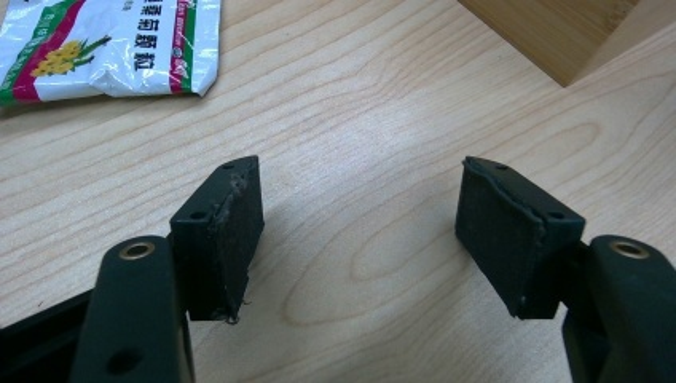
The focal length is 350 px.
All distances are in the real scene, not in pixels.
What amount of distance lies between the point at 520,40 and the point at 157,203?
0.15 meters

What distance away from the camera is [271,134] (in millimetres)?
119

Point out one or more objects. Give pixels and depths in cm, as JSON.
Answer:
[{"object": "box", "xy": [550, 31], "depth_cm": 12.4}]

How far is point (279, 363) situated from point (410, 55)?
0.12 meters

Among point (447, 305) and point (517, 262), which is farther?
point (447, 305)

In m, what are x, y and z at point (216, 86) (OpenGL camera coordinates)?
(-0.045, 0.039, -0.128)

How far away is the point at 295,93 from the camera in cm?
12.8

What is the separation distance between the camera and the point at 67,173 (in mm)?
111

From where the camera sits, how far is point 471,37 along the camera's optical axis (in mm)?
142

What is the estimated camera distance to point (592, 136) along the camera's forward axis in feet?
0.39

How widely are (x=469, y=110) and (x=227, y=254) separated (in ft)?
0.33

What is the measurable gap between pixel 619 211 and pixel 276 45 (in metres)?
0.13

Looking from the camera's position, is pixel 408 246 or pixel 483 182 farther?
pixel 408 246

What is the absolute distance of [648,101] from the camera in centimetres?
12.8

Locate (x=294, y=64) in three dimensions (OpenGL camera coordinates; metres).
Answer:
(-0.016, 0.049, -0.134)

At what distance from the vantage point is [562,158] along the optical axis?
116 mm

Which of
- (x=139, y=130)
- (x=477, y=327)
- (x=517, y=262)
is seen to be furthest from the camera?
(x=139, y=130)

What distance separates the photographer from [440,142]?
0.12 m
